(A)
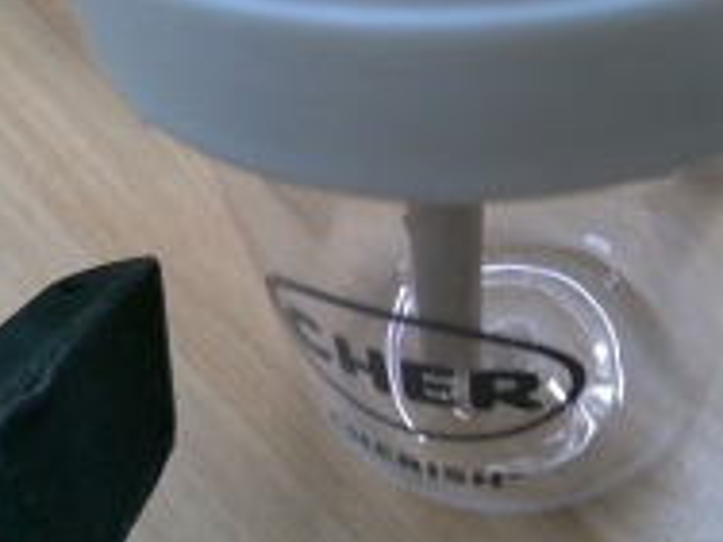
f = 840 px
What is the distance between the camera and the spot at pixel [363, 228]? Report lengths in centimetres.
Approx. 8.5 centimeters
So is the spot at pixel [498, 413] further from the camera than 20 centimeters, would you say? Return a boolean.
False
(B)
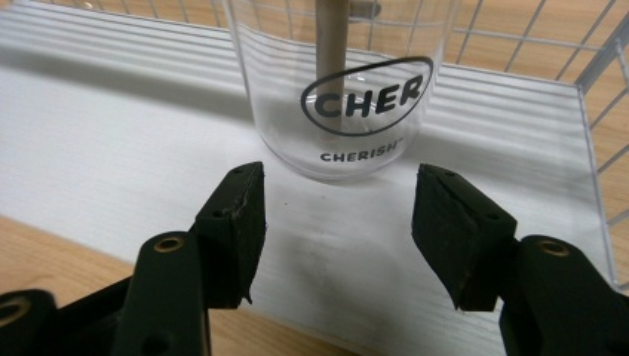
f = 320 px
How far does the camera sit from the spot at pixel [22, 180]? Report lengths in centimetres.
Approx. 14.8 centimeters
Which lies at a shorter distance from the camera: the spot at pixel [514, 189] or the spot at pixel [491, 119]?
The spot at pixel [514, 189]
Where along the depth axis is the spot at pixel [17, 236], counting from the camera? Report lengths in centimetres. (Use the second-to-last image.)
Approx. 19.5 centimeters
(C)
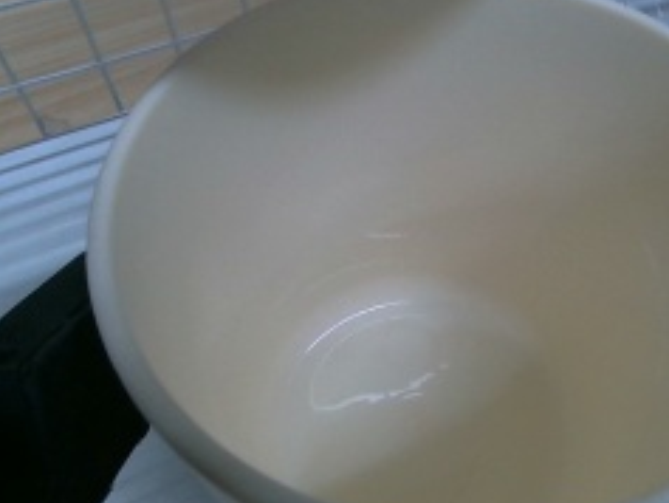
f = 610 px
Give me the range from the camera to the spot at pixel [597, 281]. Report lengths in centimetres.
Approx. 10.7 centimeters
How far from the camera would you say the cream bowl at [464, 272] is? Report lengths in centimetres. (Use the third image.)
Approx. 13.5 centimeters
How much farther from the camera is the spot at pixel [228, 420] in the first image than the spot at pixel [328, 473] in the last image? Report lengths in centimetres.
4.2 centimeters
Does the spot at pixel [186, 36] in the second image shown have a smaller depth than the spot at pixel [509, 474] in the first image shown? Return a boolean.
False
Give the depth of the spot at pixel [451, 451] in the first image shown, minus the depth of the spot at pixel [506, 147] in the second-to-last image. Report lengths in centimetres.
-3.6 centimeters
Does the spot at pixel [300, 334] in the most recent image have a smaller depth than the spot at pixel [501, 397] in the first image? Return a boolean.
False
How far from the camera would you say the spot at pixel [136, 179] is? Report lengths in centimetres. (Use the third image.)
Approx. 7.8 centimeters
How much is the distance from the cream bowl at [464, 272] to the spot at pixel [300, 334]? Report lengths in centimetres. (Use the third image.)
Approx. 3.8 centimeters
